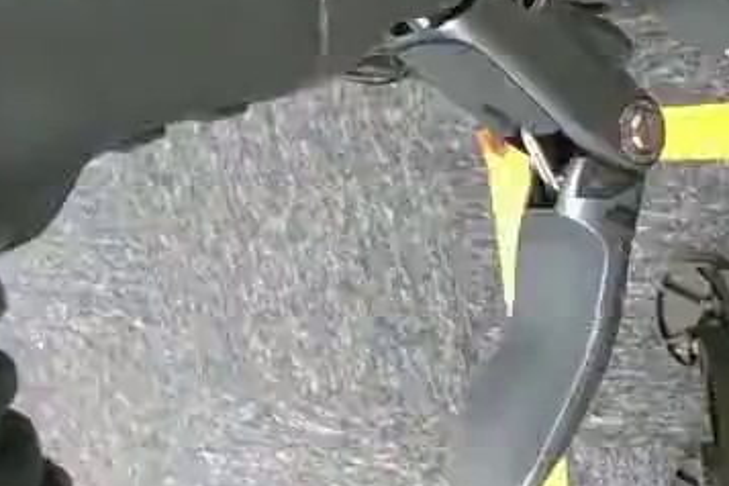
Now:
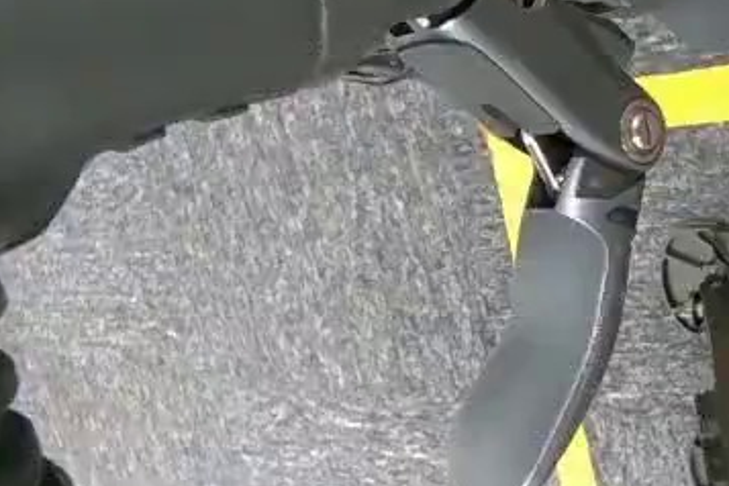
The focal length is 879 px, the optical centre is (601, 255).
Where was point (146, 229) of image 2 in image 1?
[118, 216]
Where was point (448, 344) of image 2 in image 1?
[429, 356]
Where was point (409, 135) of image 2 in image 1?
[404, 145]
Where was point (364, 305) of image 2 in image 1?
[344, 310]
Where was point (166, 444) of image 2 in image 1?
[123, 435]
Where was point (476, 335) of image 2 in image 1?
[459, 350]
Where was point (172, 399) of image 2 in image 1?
[133, 390]
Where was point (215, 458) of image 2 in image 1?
[174, 453]
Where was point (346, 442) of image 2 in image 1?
[314, 446]
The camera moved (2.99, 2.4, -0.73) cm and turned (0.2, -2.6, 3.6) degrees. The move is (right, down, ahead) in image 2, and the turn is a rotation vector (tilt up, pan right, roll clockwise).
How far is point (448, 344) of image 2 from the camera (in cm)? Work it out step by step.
In image 1: (429, 356)
Lens distortion: small
Corrected for the turn = (429, 356) rotated by (-0.2, 2.6, -3.6) degrees = (477, 368)
Shift in x = 477 - 448 = 29 px
Pixels from centre = 477 - 601 = -124 px
Depth = (focal length · move right - pixels from centre · move ahead) / shift = (879 · 2.99 - (-124) · (-0.73)) / 29 = (2628.21 - 90.52) / 29 = 2537.69 / 29 = 87.5 cm
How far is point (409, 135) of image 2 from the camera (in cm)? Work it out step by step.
In image 1: (404, 145)
Lens distortion: small
Corrected for the turn = (404, 145) rotated by (-0.2, 2.6, -3.6) degrees = (439, 160)
Shift in x = 439 - 409 = 30 px
Pixels from centre = 439 - 601 = -162 px
Depth = (focal length · move right - pixels from centre · move ahead) / shift = (879 · 2.99 - (-162) · (-0.73)) / 30 = (2628.21 - 118.26) / 30 = 2509.95 / 30 = 83.7 cm
